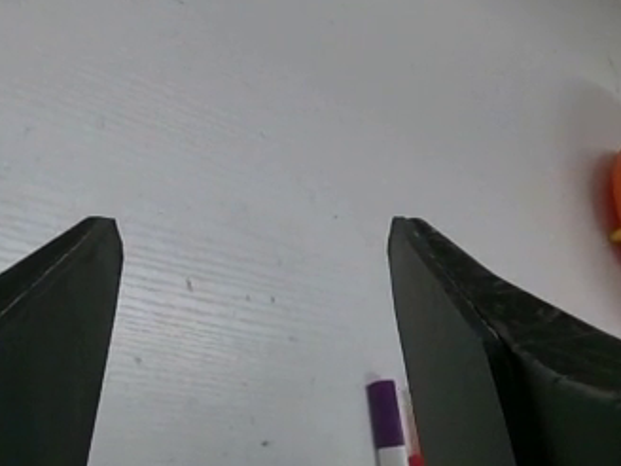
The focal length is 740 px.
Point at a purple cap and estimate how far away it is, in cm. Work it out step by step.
Position in the image: (383, 394)
Edges: (380, 382), (390, 446)
Span in the image = sqrt((390 - 380)^2 + (446 - 382)^2) = 65 px
True span: about 2.8 cm
Depth = focal length * true span / span in the image = 740 * 2.8 / 65 = 31.9 cm
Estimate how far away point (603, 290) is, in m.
0.513
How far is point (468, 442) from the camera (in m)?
0.087
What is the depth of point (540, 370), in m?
0.072
